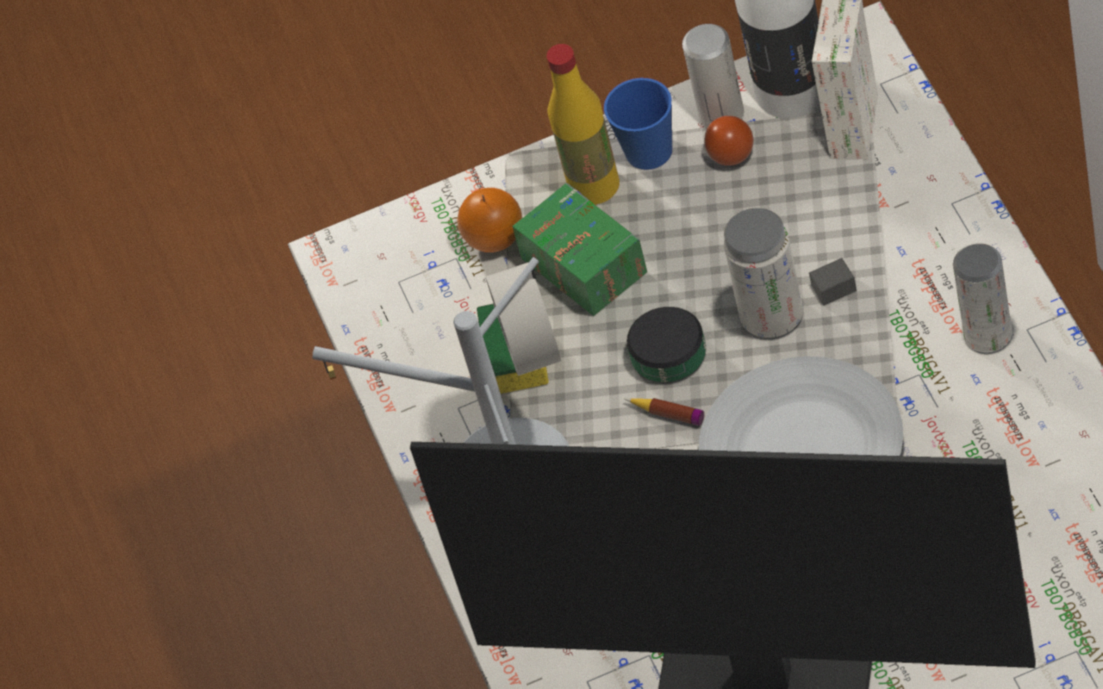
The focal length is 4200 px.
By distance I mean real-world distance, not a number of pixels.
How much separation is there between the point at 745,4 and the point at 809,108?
0.19m

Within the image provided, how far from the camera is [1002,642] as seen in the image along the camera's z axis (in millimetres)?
4204

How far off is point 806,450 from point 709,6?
4.694 ft

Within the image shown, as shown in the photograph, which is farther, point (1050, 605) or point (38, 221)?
point (38, 221)

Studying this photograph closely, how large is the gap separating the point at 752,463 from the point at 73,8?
2.30 m

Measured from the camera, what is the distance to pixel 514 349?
4420 mm

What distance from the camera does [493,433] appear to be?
451.2cm

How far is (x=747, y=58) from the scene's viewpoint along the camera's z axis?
4794mm

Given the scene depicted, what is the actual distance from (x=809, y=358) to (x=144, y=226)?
1.47 m

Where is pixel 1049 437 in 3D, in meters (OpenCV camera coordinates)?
(0.533, 0.100, 4.501)

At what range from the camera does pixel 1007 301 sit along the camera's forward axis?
14.904 feet

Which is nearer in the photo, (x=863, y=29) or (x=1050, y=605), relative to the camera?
(x=1050, y=605)

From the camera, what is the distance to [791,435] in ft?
14.94

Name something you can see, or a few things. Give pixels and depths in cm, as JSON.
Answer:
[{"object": "marker", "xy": [669, 410], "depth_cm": 458.7}, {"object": "jar", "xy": [763, 272], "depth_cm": 454.4}]

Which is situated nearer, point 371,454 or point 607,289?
point 607,289

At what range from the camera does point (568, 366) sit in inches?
183.77

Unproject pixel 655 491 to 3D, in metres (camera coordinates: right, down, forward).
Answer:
(0.101, 0.143, 4.080)

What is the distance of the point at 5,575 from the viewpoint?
17.923ft
